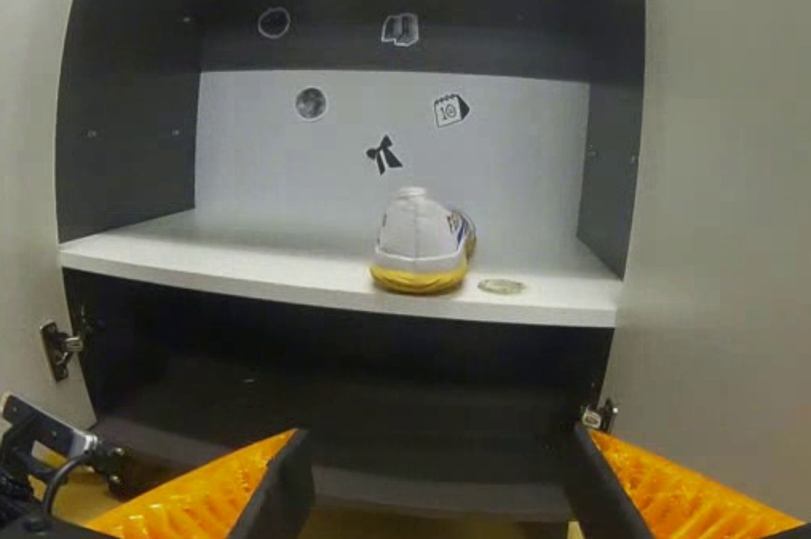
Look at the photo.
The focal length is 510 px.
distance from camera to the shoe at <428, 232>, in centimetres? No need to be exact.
From the lens, the shoe at <428, 232> is about 34 centimetres away.
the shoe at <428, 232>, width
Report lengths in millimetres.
The shoe at <428, 232> has a width of 65 millimetres.
